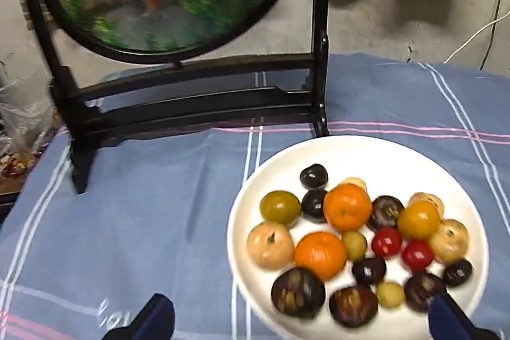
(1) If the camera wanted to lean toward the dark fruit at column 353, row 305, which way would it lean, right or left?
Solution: right
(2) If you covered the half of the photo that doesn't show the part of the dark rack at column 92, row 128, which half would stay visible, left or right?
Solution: left
